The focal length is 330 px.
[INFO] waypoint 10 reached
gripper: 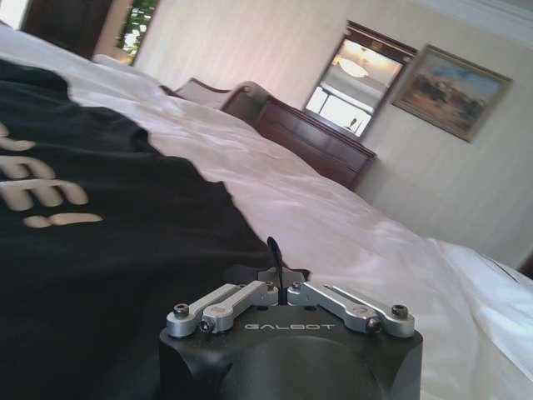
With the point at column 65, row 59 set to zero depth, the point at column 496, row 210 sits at 2.19 metres.
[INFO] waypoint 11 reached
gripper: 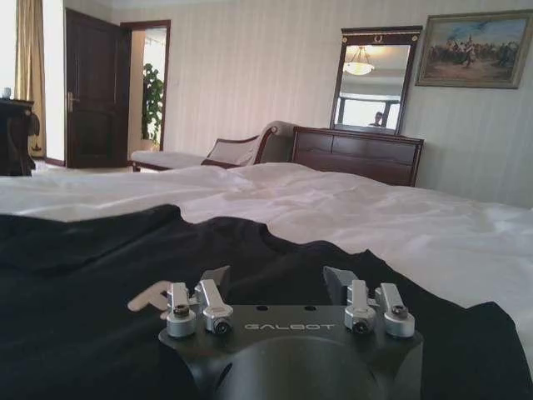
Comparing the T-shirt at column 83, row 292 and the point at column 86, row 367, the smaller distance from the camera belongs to the point at column 86, row 367.
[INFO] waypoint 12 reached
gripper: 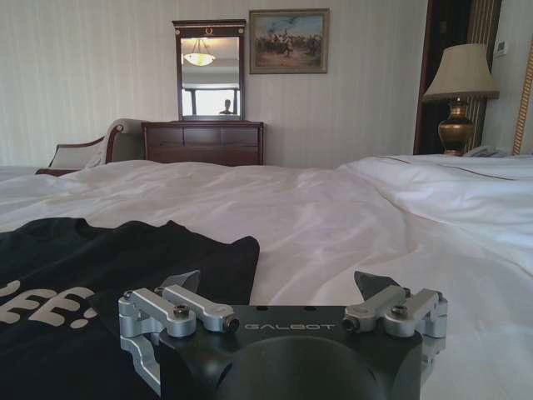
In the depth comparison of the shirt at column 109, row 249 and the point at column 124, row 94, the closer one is the shirt at column 109, row 249.
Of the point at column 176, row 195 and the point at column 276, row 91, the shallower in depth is the point at column 176, row 195.
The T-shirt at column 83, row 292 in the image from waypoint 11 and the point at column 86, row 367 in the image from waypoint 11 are 0.09 metres apart.
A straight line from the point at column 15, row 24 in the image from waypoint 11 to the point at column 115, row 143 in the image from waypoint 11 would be 1.77 metres long.
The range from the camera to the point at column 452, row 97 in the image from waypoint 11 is 2.91 metres.
